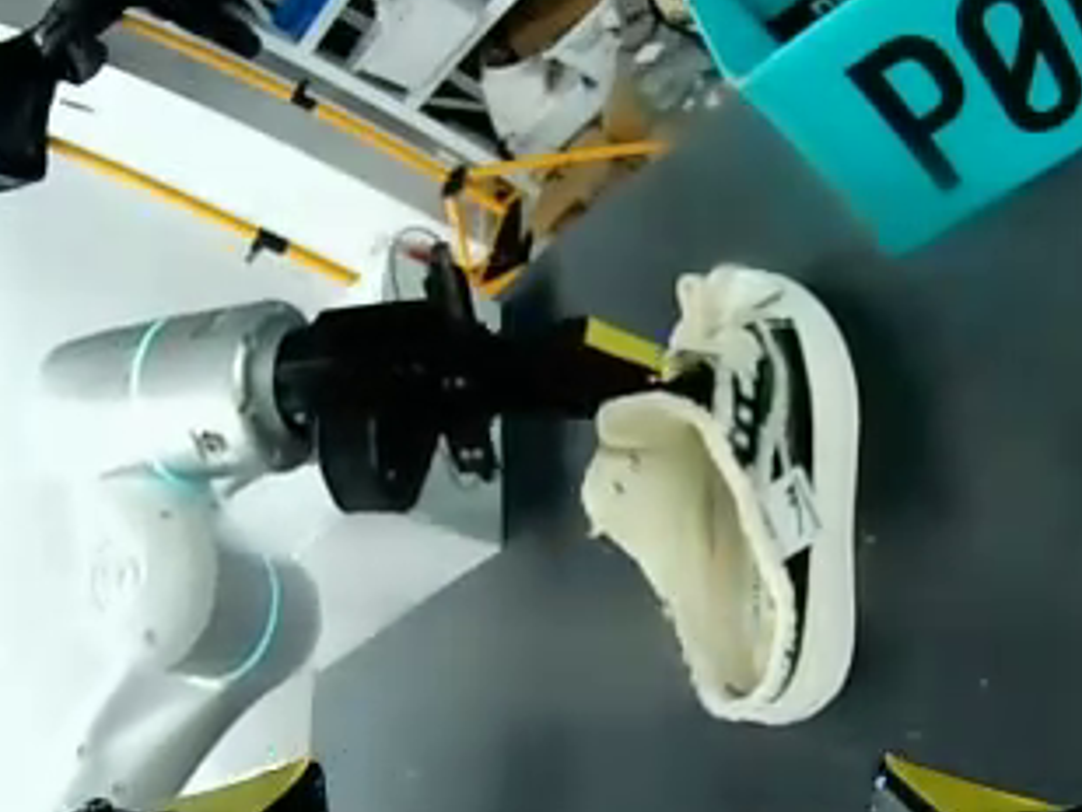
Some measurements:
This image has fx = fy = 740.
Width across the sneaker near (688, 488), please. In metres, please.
About 0.138 metres, judging by the image.
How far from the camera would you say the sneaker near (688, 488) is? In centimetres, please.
The camera is 36.9 centimetres from the sneaker near (688, 488).
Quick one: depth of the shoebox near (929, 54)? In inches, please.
The camera is 10.6 inches from the shoebox near (929, 54).
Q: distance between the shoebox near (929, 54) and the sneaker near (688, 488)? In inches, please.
Looks like 9.8 inches.
